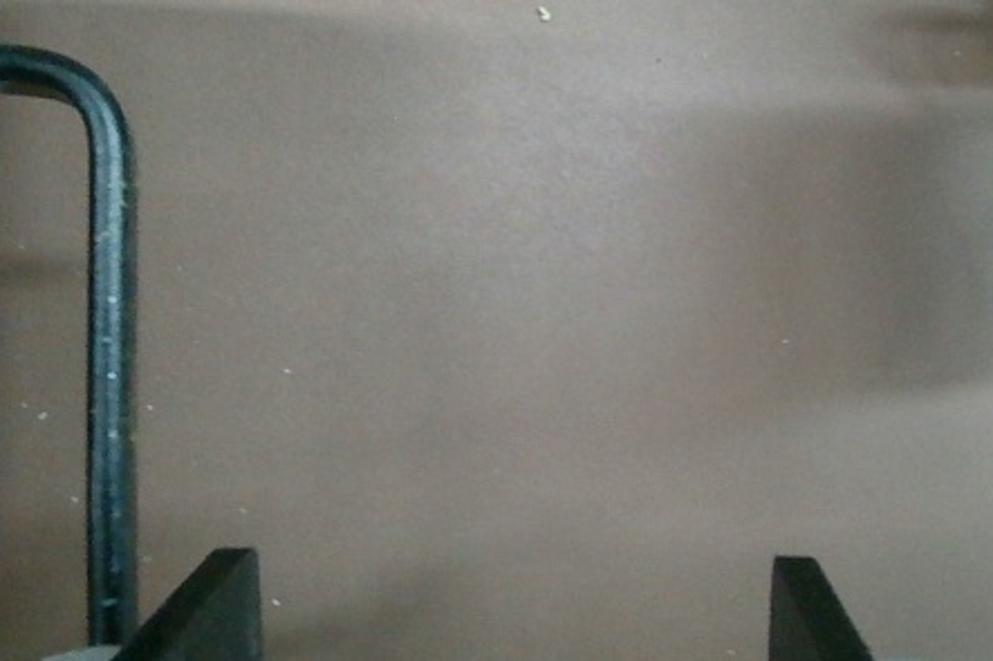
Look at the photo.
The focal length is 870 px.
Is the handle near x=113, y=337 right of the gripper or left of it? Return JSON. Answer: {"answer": "left"}
